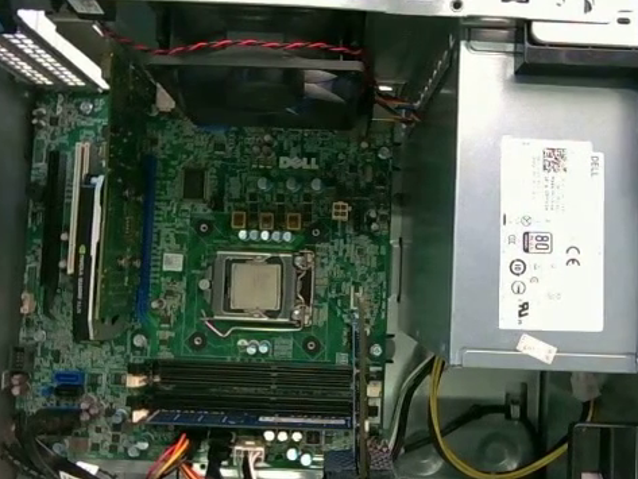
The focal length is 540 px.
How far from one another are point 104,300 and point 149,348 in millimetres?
73

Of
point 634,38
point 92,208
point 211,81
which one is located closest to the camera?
point 634,38

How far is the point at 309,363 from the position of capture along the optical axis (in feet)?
1.141

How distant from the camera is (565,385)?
31.5 centimetres

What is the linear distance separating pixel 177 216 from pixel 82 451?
0.538 feet

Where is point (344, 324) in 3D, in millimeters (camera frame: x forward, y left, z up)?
(353, -17, -56)

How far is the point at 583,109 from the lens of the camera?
0.720 feet

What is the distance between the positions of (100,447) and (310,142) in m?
0.243

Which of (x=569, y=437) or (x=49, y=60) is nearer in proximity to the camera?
(x=569, y=437)

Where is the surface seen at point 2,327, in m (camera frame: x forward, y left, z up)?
(0.338, 0.202, -0.056)

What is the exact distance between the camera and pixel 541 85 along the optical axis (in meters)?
0.220

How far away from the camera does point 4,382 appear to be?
13.14 inches

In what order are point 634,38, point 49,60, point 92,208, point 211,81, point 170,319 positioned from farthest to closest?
point 170,319 > point 49,60 > point 92,208 > point 211,81 > point 634,38

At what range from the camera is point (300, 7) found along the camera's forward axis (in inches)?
8.22

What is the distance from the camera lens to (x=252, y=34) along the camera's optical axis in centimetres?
21.8

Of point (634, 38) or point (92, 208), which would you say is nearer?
point (634, 38)

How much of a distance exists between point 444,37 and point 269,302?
0.640 ft

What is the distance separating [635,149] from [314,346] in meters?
0.217

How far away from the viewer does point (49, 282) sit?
0.352 metres

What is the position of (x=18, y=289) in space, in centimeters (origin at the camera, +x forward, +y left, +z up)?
(35.2, 19.9, -3.3)

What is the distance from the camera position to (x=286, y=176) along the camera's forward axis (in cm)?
36.0

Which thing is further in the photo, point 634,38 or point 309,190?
point 309,190

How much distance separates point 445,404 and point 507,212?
0.187 metres
